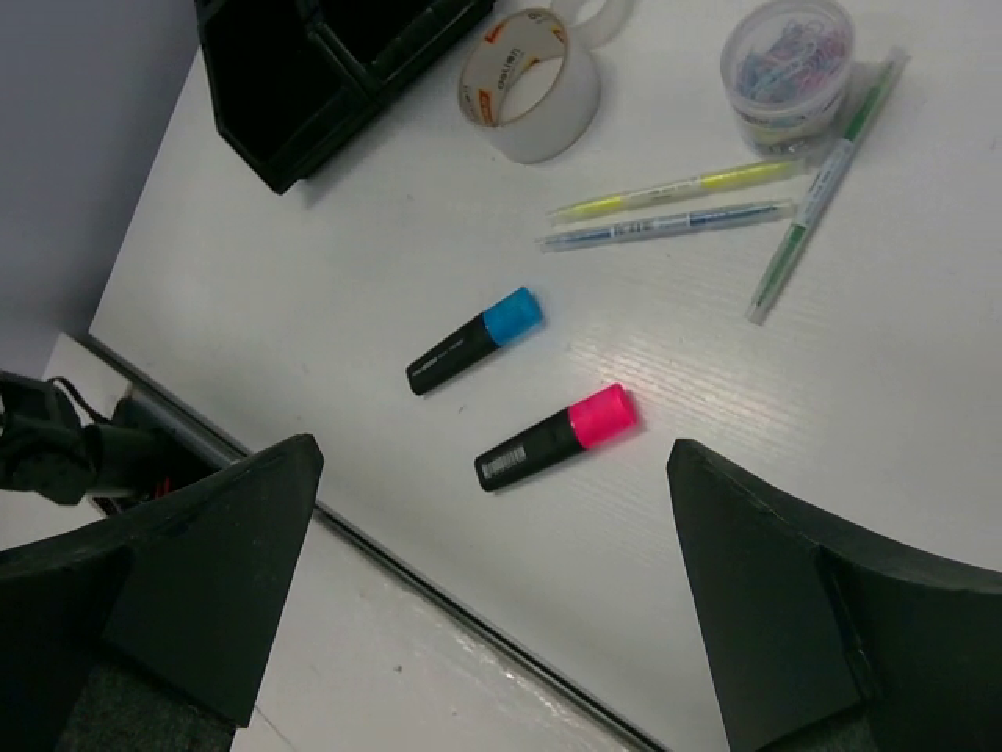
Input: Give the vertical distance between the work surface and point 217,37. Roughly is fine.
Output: about 7 centimetres
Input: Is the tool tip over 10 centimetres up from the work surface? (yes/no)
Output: yes
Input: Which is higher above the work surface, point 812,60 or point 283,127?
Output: point 812,60
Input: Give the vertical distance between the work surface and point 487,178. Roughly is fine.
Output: about 0 centimetres
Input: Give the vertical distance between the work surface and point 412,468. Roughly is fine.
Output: about 0 centimetres
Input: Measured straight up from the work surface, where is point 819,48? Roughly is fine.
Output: about 5 centimetres
